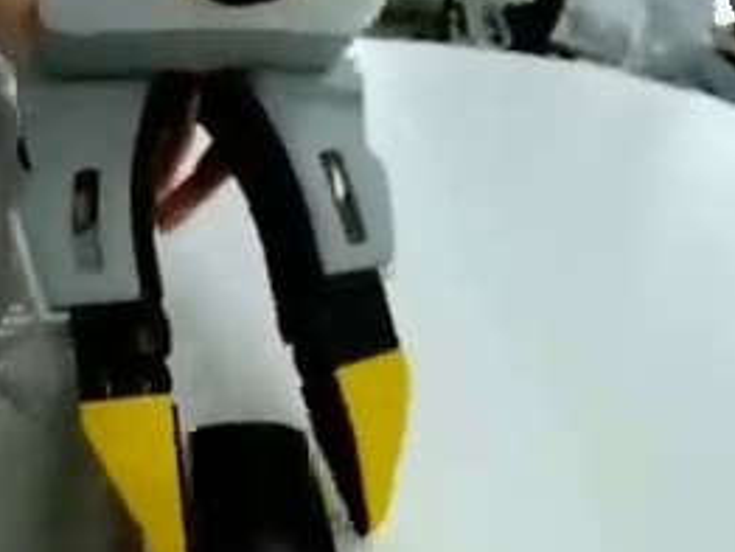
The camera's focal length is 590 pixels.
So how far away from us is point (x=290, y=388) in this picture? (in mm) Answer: 197 millimetres, roughly.
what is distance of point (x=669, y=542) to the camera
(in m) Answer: 0.160 metres, roughly.
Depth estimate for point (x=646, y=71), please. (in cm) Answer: Its depth is about 240.6 centimetres.
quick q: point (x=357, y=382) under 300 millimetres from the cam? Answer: yes
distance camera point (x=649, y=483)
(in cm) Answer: Roughly 17.9 centimetres from the viewpoint.
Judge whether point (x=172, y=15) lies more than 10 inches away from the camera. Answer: no
